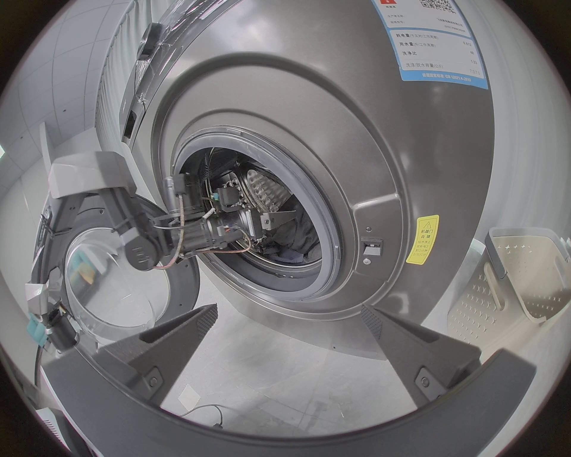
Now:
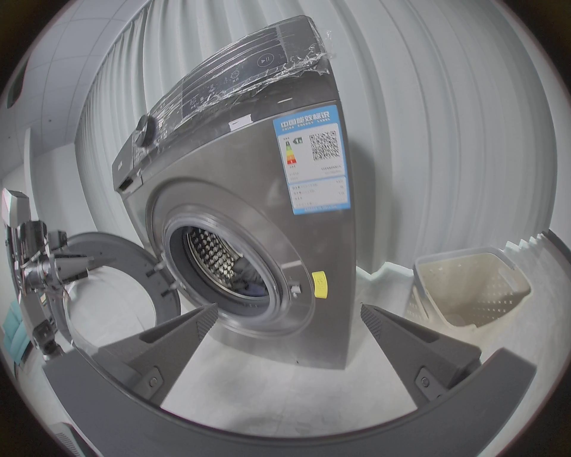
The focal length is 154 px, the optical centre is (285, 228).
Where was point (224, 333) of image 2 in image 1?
[251, 306]
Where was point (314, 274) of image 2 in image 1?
[421, 221]
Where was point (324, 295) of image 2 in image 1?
[421, 260]
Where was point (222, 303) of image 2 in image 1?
[248, 271]
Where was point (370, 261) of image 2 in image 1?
hidden
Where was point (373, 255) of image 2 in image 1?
hidden
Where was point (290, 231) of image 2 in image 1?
[392, 117]
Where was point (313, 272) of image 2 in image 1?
[420, 216]
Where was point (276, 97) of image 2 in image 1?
out of view
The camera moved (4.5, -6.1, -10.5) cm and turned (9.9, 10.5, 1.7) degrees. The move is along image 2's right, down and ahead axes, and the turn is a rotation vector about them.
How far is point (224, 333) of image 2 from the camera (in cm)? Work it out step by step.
Same point in image 1: (251, 306)
Lens distortion: too large to triangulate
Depth: about 49.1 cm
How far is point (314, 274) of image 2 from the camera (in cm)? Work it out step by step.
Same point in image 1: (421, 221)
Lens distortion: too large to triangulate
Depth: about 22.0 cm
